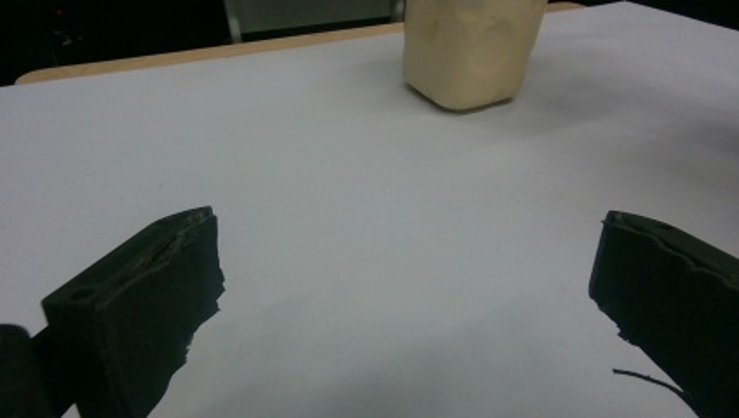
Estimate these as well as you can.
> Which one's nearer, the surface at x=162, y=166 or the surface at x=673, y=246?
Looks like the surface at x=673, y=246.
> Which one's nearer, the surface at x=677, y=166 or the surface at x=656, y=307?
Looks like the surface at x=656, y=307.
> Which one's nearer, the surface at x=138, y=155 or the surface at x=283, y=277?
Looks like the surface at x=283, y=277.
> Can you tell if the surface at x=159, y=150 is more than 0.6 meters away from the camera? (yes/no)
no
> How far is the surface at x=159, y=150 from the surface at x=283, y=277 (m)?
Best guess: 0.146 meters.
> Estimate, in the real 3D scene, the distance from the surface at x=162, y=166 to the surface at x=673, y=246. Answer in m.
I get 0.256 meters.
